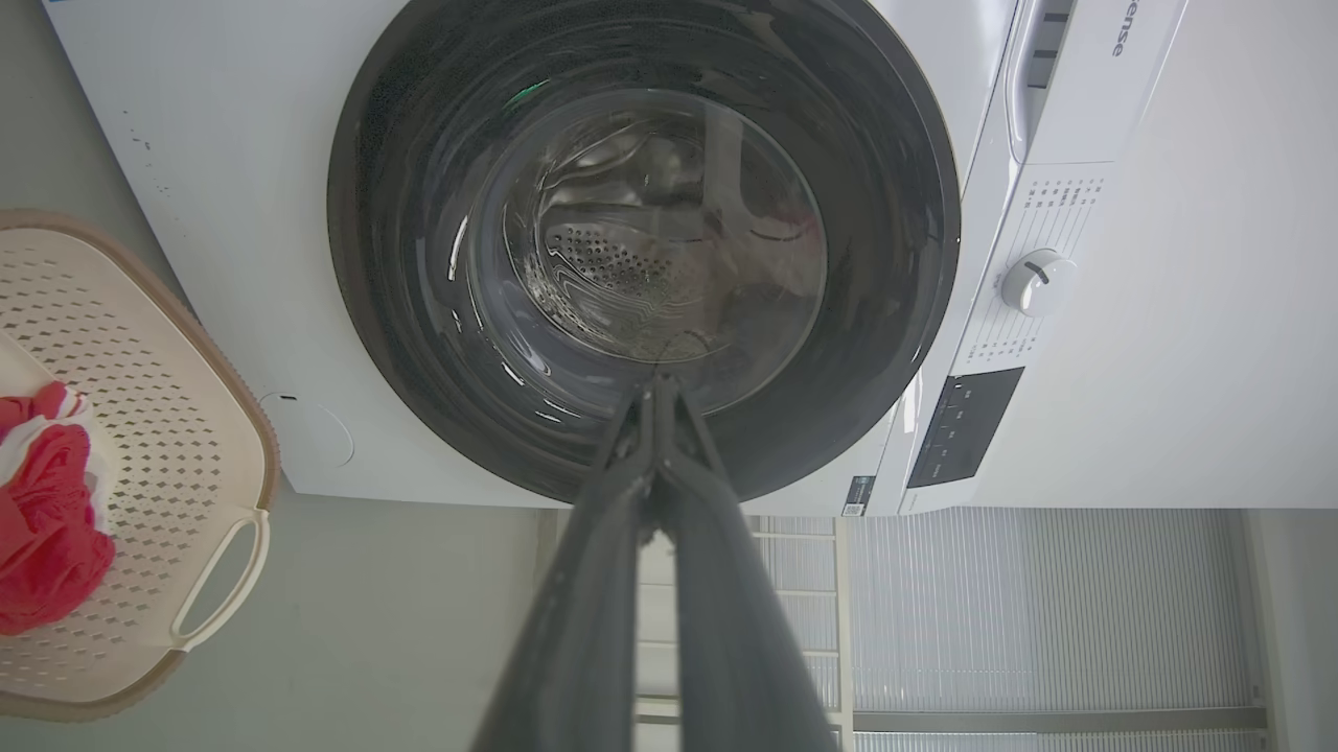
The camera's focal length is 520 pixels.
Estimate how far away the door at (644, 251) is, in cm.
40.7
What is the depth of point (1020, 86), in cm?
36.1
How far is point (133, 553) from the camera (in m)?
0.40
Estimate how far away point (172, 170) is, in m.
0.42
